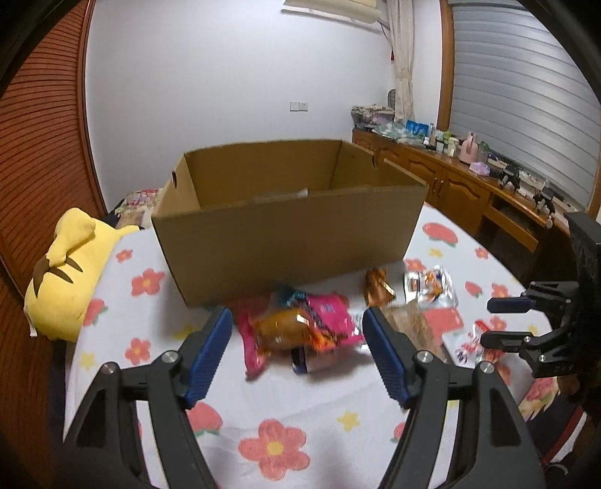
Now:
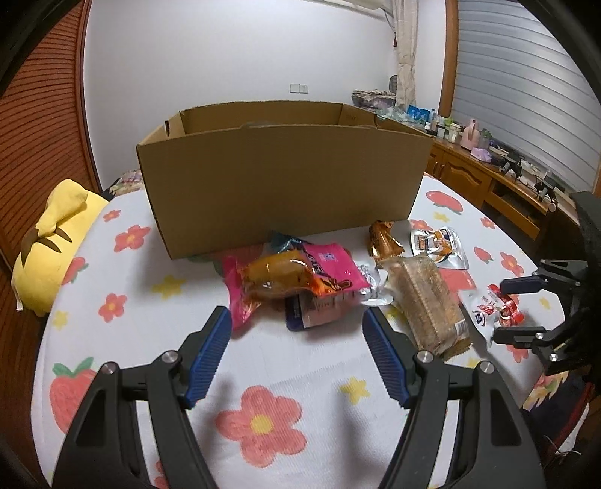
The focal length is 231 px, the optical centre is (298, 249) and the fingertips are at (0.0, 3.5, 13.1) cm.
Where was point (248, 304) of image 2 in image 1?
[261, 354]
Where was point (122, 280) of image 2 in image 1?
[143, 325]
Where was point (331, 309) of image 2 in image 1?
[330, 356]
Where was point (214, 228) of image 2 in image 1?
[227, 284]
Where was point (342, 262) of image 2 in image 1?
[340, 314]
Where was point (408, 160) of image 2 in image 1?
[403, 211]
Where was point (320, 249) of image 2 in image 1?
[321, 300]
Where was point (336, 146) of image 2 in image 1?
[335, 211]
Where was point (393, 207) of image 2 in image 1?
[390, 249]
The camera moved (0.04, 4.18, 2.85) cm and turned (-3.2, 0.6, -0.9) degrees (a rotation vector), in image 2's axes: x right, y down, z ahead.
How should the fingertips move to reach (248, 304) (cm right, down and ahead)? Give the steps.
In image 1: (261, 354)
Lens distortion: too large to triangulate
Depth: about 16.5 cm
Right of the camera: about -3.7 cm
Down from the camera: about 4.1 cm
Offset = (right, down, depth) - fingertips = (-3.7, 4.1, 16.5) - (0.0, 3.5, 13.1) = (-3.7, 0.6, 3.4) cm
Between the fingers? no
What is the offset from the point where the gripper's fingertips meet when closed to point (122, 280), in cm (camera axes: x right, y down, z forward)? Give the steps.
In image 1: (143, 325)
Lens distortion: too large to triangulate
Depth: about 18.7 cm
Right of the camera: about -18.3 cm
Down from the camera: about 3.2 cm
Offset = (right, down, depth) - fingertips = (-18.3, 3.2, 18.7) - (0.0, 3.5, 13.1) = (-18.3, -0.3, 5.6) cm
Between the fingers? no
